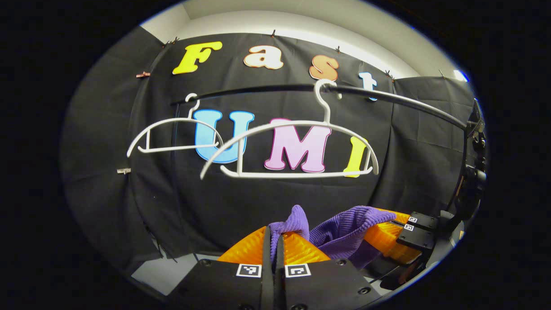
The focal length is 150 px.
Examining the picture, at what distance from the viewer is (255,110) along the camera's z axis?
2.349 feet

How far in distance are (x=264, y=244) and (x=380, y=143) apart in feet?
3.464

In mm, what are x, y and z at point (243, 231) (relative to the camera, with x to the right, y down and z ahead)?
(-205, 564, 794)

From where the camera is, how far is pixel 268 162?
76.4 cm

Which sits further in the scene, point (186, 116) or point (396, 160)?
point (396, 160)

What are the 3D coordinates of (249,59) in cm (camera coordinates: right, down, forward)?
(-14.9, -64.5, 66.3)

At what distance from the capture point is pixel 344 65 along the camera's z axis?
0.727 metres

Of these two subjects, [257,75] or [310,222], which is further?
[310,222]

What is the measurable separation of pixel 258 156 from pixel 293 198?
1.118ft

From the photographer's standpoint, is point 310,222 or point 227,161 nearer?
point 227,161

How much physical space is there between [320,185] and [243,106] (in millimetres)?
663

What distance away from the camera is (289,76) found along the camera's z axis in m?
0.712

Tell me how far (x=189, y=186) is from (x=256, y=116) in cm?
60.2

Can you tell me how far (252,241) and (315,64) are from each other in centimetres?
99.5

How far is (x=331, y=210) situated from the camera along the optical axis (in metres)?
0.840

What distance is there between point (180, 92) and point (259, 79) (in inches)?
18.51

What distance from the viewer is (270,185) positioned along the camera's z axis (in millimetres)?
771

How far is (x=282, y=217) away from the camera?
2.637 ft

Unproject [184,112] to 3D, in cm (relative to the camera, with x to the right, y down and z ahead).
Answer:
(-50.7, -27.2, 65.3)

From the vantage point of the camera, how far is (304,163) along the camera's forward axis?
30.87 inches

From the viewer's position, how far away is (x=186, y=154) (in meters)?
0.702
